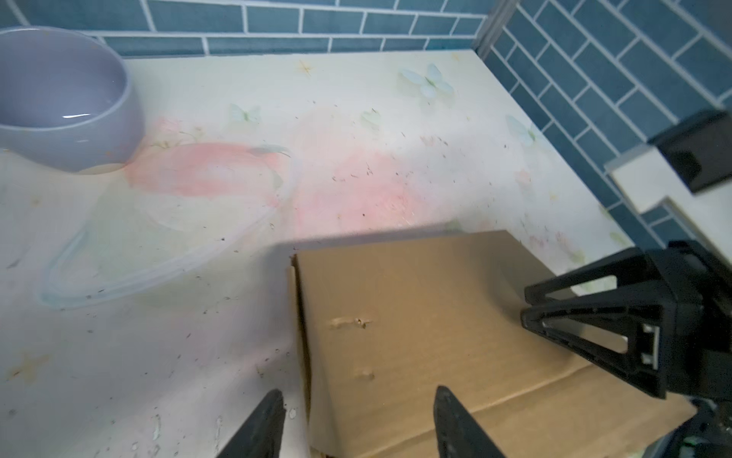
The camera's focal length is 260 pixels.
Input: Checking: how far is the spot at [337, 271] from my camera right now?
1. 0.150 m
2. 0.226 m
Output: 2. 0.226 m
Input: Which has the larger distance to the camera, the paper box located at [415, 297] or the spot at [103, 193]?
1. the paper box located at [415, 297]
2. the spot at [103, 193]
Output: 2. the spot at [103, 193]
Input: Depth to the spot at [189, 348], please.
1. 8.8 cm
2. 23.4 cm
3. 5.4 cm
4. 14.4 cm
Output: 2. 23.4 cm
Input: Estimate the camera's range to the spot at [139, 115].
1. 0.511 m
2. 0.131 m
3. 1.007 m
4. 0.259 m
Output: 4. 0.259 m
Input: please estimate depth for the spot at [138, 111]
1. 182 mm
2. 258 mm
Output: 2. 258 mm
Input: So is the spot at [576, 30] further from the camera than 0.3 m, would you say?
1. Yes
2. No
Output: 1. Yes
